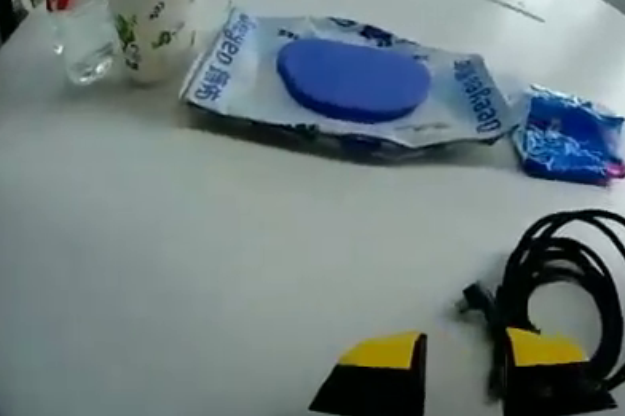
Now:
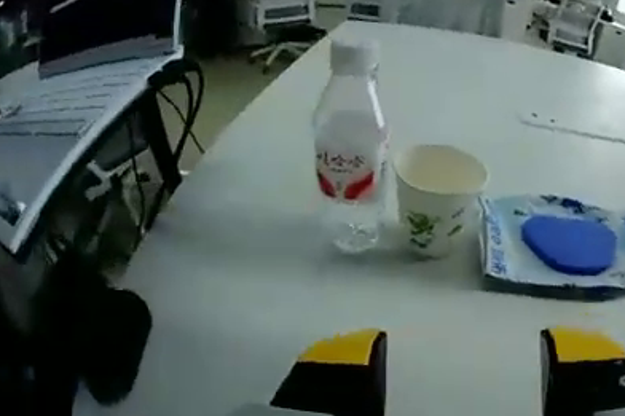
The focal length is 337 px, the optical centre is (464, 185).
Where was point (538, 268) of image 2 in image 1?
[277, 103]
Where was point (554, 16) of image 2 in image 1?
out of view
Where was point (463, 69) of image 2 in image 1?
out of view
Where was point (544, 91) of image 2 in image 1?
out of view
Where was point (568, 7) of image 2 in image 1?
out of view
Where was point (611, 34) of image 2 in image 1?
out of view
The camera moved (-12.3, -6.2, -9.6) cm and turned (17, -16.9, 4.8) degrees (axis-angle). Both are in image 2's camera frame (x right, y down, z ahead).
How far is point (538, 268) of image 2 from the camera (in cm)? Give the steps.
Match in image 1: (277, 103)
Lens distortion: too large to triangulate
Depth ≈ 29.8 cm
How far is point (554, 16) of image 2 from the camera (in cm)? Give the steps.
Match in image 1: out of view, so can't triangulate
Depth ≈ 304.0 cm
